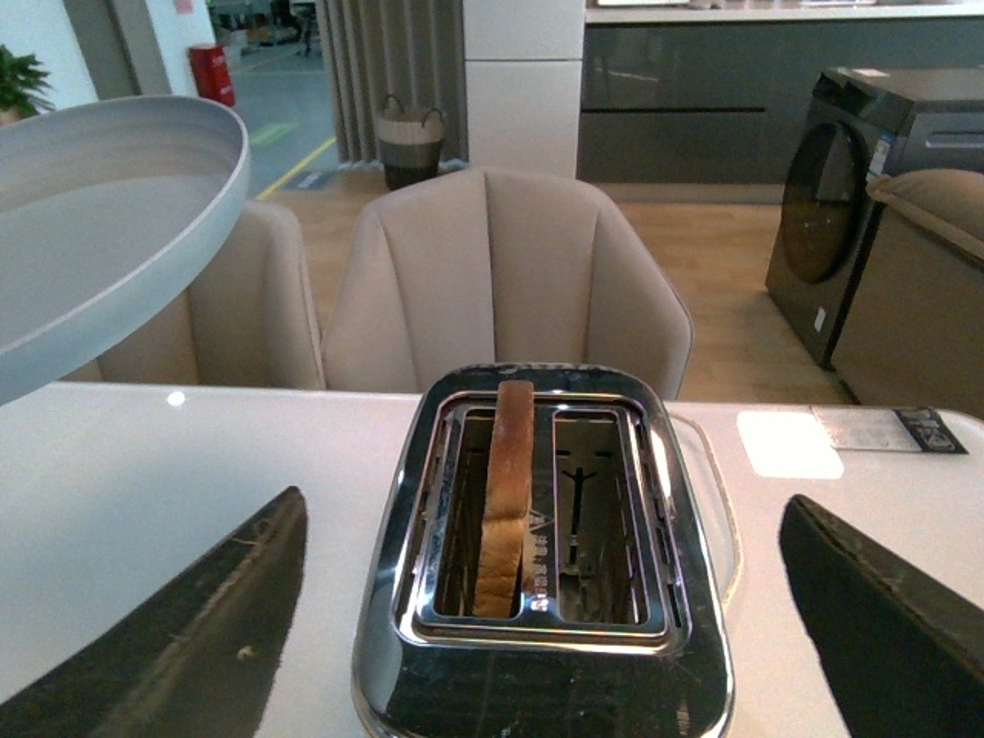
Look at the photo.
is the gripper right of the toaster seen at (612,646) no
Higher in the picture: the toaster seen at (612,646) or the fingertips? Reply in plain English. The fingertips are higher in the picture.
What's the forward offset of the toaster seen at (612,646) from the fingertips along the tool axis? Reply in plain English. Along the gripper's pointing direction, the toaster seen at (612,646) lies ahead of the fingertips by 76 mm.
